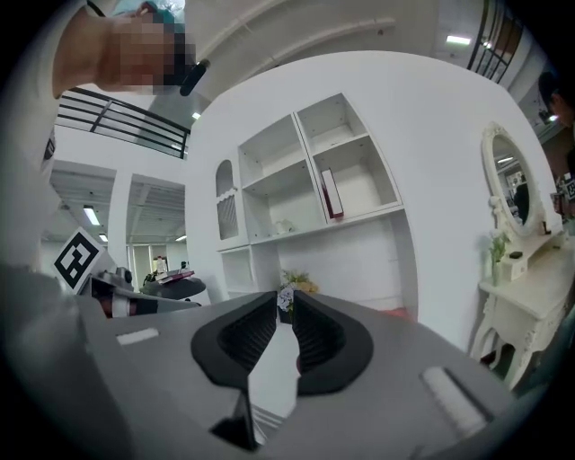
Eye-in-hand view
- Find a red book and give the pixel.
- (x=331, y=193)
